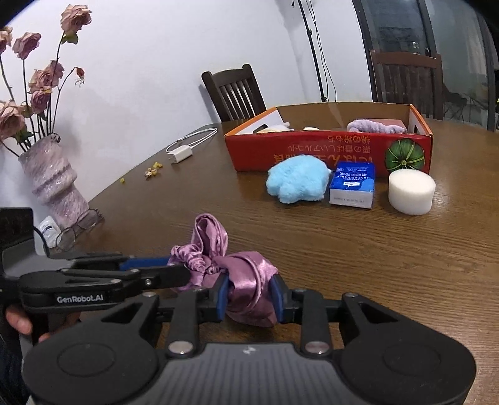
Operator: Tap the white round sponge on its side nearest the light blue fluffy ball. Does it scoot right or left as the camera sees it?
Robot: Right.
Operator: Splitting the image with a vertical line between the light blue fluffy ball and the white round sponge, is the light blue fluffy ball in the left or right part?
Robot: Left.
